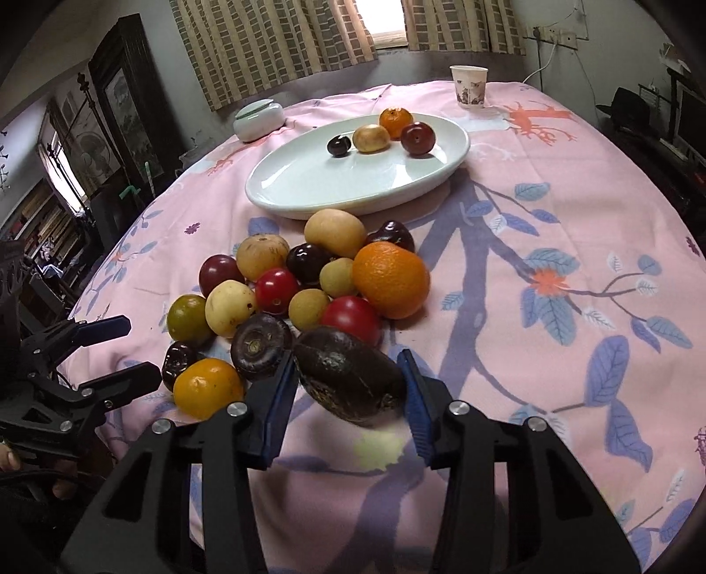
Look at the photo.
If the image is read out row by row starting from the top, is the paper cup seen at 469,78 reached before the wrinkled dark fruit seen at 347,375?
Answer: Yes
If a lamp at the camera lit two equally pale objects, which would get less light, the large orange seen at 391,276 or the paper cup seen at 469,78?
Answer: The paper cup
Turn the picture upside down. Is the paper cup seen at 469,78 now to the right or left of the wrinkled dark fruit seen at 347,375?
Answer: Left
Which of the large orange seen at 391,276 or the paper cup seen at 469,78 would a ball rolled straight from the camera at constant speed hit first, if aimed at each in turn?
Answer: The large orange
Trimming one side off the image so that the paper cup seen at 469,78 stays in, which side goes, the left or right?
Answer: Left
